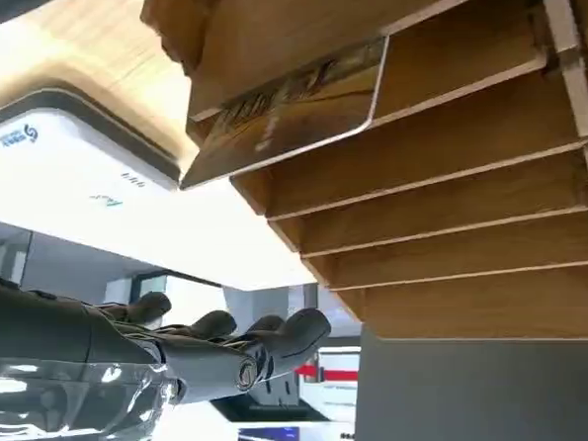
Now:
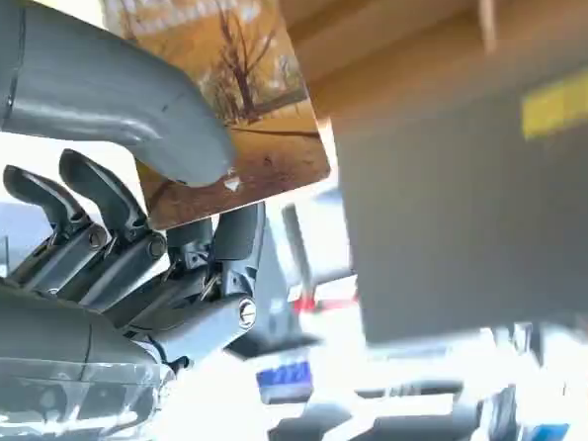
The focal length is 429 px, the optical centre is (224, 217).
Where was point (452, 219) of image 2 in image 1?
[472, 410]
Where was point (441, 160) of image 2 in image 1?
[474, 340]
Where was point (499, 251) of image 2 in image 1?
out of view
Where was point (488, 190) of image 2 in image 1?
[519, 393]
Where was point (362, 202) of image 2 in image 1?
[380, 354]
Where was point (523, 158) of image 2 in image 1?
[565, 372]
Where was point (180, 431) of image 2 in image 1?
out of view
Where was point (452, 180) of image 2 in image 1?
[481, 366]
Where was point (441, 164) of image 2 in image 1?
[473, 345]
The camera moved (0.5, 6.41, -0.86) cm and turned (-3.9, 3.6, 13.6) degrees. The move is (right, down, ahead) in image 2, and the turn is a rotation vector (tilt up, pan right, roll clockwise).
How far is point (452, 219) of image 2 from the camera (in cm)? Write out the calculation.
In image 1: (472, 410)
Lens distortion: small
Without the rotation = (472, 410) rotated by (3.9, -3.6, -13.6) degrees = (465, 314)
Shift in y = 314 - 219 = 95 px
Pixels from centre = 314 - 217 = 97 px
Depth = (focal length * move down - pixels from centre * move ahead) / shift = (429 * 6.41 - 97 * (-0.86)) / 95 = (2749.89 - (-83.42)) / 95 = 2833.31 / 95 = 29.8 cm
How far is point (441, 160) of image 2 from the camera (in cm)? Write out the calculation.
In image 1: (474, 340)
Lens distortion: small
Without the rotation = (474, 340) rotated by (3.9, -3.6, -13.6) degrees = (454, 250)
Shift in y = 250 - 160 = 90 px
Pixels from centre = 250 - 217 = 33 px
Depth = (focal length * move down - pixels from centre * move ahead) / shift = (429 * 6.41 - 33 * (-0.86)) / 90 = (2749.89 - (-28.38)) / 90 = 2778.27 / 90 = 30.9 cm
